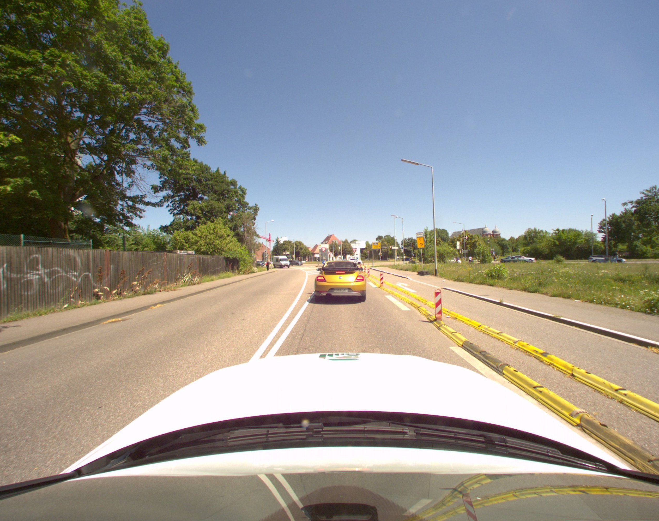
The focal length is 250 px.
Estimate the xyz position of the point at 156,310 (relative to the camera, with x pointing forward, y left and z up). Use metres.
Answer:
(8.95, 5.98, -1.71)

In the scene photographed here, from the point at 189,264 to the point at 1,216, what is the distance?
9078 millimetres

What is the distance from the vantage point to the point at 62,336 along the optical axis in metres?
6.10

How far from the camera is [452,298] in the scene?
9.24 m

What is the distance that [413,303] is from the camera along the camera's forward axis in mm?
7915

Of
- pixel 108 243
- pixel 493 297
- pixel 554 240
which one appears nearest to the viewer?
pixel 493 297

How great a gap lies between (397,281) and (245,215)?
26.9 meters

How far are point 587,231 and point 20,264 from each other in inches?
3571

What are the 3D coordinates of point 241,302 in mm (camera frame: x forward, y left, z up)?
(9690, 3326, -1562)

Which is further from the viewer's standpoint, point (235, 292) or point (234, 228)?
point (234, 228)

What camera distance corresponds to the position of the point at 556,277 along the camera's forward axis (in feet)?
40.0

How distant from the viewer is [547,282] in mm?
9689

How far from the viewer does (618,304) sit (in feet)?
21.6

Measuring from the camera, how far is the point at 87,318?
7.36 metres

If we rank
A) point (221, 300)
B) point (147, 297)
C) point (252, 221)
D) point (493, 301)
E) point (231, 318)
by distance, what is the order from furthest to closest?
point (252, 221), point (147, 297), point (221, 300), point (493, 301), point (231, 318)

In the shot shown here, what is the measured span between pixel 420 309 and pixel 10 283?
11576 millimetres

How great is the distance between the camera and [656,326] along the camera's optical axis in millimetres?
4816

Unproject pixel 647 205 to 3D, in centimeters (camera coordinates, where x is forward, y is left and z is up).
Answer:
(3330, -4348, 736)

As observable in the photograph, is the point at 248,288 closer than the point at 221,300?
No

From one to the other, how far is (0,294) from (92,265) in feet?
9.37

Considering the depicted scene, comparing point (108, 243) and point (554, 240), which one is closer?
point (108, 243)

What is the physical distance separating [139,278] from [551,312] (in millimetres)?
16123

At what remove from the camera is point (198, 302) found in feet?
33.7
